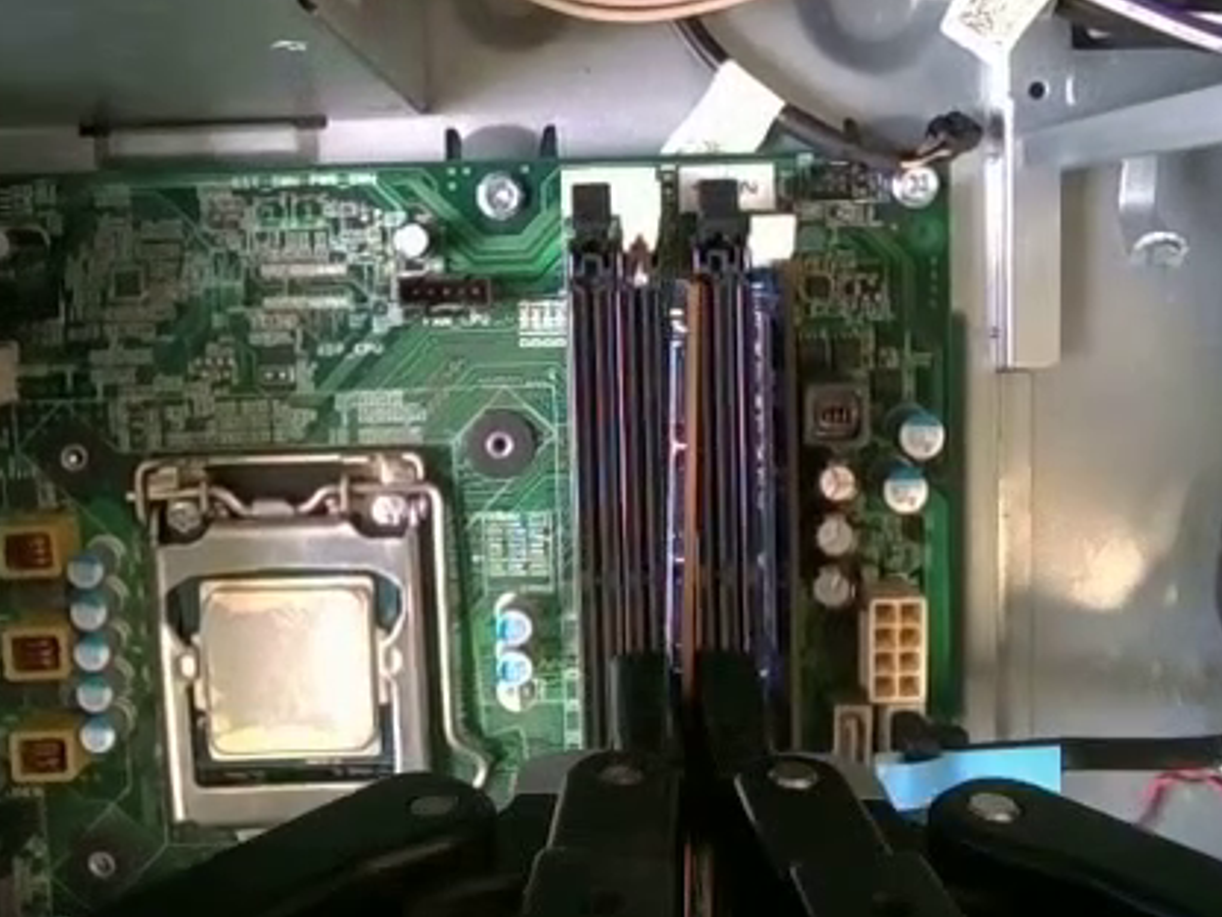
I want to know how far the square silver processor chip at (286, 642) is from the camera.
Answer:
roughly 20.2 centimeters
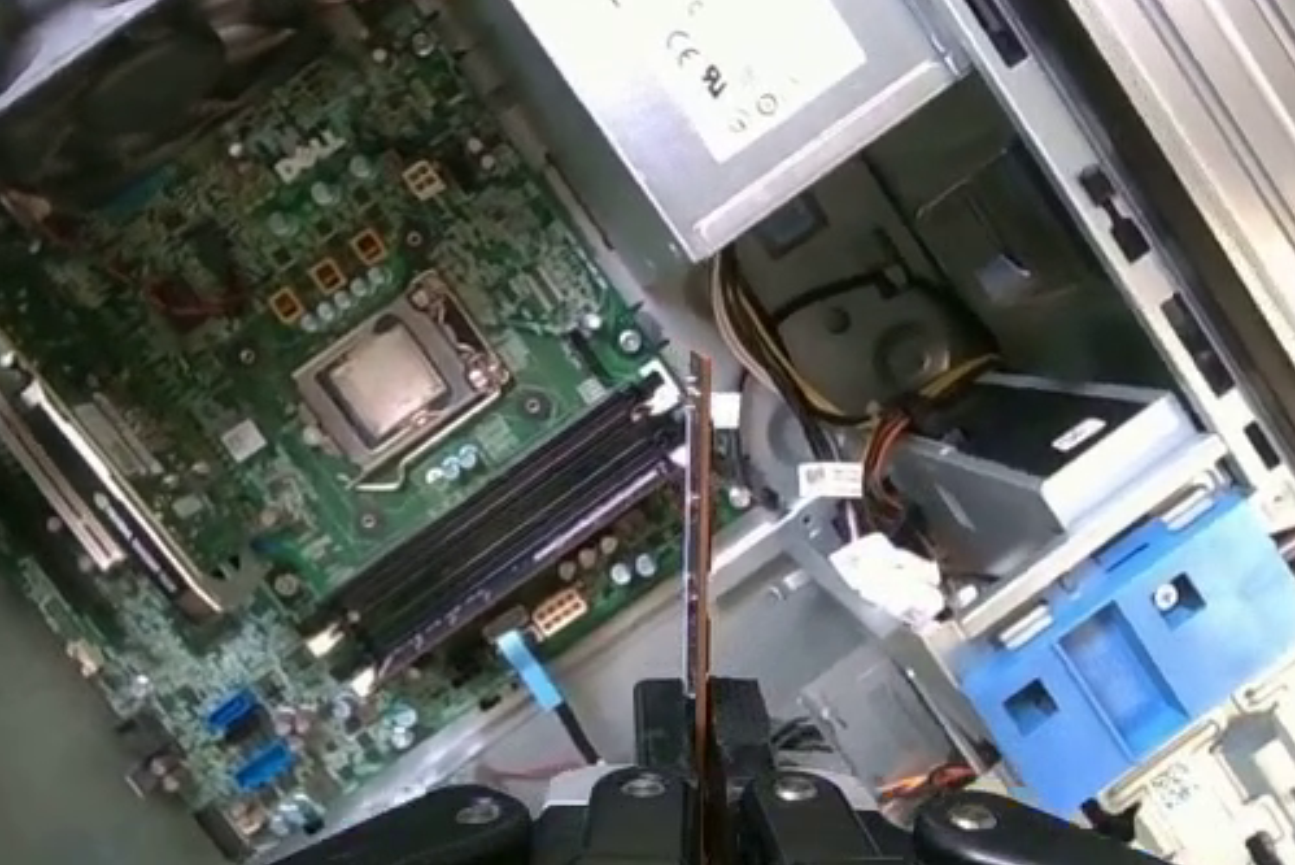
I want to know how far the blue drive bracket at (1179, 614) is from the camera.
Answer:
roughly 24.6 centimeters
